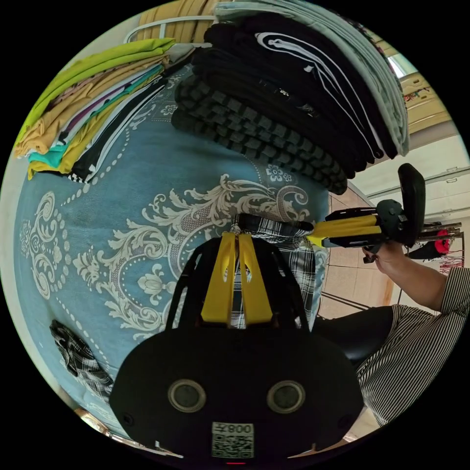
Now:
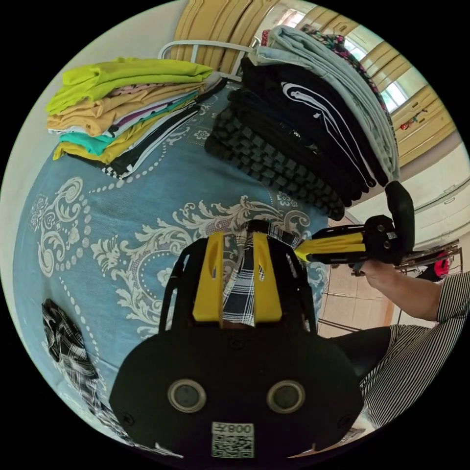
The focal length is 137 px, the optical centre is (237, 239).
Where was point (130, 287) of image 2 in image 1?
[116, 298]
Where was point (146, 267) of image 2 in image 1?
[125, 276]
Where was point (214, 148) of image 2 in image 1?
[182, 122]
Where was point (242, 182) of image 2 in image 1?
[220, 158]
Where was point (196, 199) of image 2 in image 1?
[166, 189]
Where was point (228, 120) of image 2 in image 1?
[192, 86]
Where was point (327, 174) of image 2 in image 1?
[326, 141]
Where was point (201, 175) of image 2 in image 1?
[170, 158]
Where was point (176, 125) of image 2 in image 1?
[140, 105]
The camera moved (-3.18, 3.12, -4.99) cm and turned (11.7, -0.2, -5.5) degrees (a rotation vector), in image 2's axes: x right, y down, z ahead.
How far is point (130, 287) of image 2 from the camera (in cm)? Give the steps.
In image 1: (116, 298)
Lens distortion: too large to triangulate
Depth ~ 21.4 cm
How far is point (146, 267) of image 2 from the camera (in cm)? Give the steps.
In image 1: (125, 276)
Lens distortion: too large to triangulate
Depth ~ 23.3 cm
